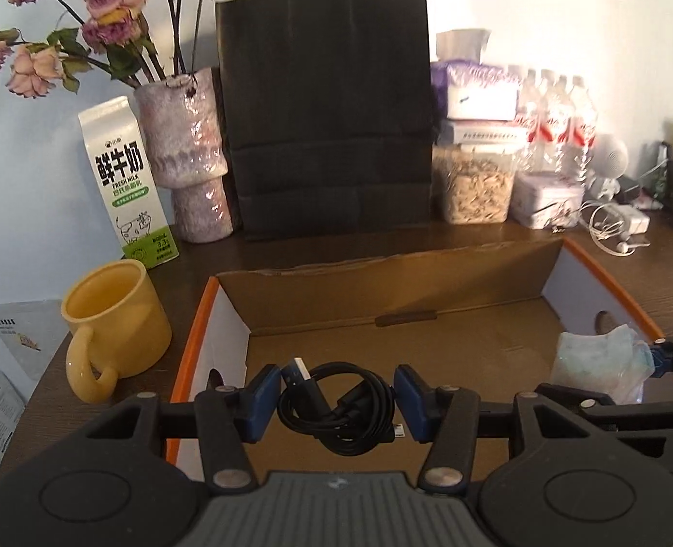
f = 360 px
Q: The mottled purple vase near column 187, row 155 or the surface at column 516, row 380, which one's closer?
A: The surface at column 516, row 380
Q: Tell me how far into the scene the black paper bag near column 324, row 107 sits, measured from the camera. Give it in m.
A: 0.400 m
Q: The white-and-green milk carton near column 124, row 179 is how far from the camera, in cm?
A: 38.0 cm
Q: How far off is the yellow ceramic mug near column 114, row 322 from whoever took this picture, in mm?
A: 257 mm
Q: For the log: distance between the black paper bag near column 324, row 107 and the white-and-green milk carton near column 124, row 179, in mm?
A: 261 mm
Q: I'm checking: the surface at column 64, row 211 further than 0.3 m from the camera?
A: Yes
